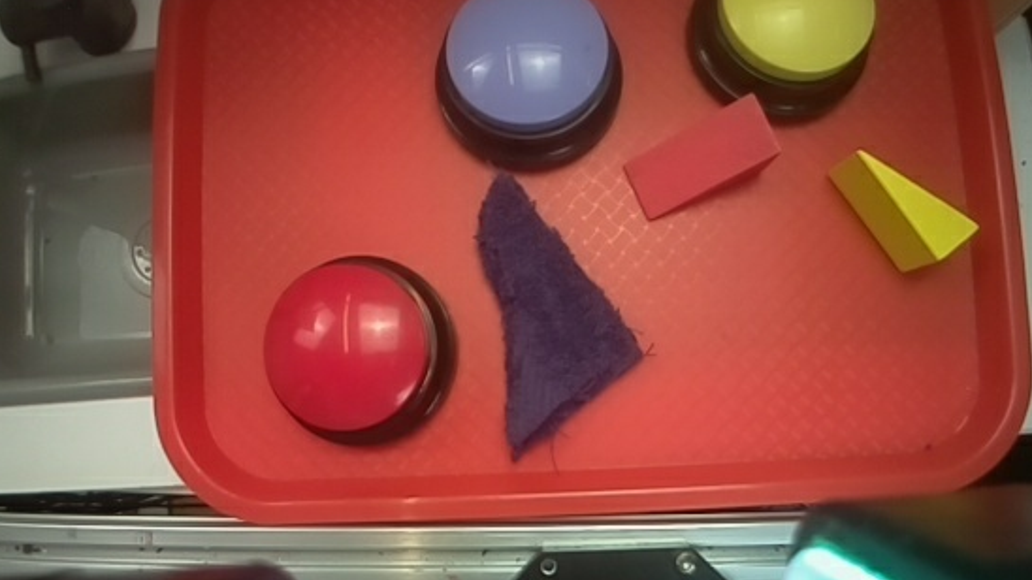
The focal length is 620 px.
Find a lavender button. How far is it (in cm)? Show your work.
Position in the image: (528, 61)
Endpoints: (447, 39), (612, 80)
Size in pixels = sqrt((612 - 447)^2 + (80 - 39)^2) = 170 px
Actual size: about 7.3 cm
Depth = focal length * actual size / size in pixels = 620 * 7.3 / 170 = 26.6 cm
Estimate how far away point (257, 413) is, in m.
0.288
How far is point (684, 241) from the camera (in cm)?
29.3
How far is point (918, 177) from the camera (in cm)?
29.8
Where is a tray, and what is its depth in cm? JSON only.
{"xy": [232, 145], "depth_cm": 29.2}
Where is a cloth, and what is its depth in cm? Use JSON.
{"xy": [539, 315], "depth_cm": 28.0}
